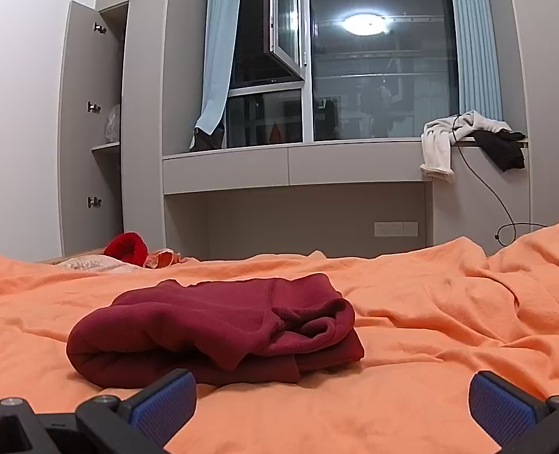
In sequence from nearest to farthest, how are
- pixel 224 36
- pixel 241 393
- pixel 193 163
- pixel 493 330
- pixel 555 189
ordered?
pixel 241 393 → pixel 493 330 → pixel 555 189 → pixel 193 163 → pixel 224 36

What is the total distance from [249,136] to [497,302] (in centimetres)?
262.6

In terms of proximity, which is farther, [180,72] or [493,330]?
[180,72]

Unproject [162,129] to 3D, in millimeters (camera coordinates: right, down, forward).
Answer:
(-644, -533, 2239)

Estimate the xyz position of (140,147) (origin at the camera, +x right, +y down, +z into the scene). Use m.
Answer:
(-0.776, -0.447, 2.268)

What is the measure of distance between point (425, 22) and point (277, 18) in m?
1.134

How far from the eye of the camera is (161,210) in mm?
2250

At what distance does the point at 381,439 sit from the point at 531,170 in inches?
75.28

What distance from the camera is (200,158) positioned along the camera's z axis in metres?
2.188

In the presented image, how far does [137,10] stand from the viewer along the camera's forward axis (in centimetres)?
225.9

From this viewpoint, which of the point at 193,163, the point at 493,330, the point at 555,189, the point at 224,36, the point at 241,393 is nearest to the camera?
the point at 241,393

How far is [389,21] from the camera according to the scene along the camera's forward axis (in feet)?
8.884

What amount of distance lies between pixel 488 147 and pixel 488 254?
0.495 meters

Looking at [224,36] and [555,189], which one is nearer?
[555,189]

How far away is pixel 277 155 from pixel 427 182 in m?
0.758

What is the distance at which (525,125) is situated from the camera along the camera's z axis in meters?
1.757

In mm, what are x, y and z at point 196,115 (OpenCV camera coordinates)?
(-526, -696, 2578)

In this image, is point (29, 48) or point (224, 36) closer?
point (29, 48)

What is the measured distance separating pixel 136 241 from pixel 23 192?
90.2 cm

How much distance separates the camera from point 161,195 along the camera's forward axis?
7.362 feet

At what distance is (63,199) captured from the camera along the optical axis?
2.194m

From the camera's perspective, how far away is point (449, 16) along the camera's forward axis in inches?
102.81

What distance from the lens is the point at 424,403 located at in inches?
9.69
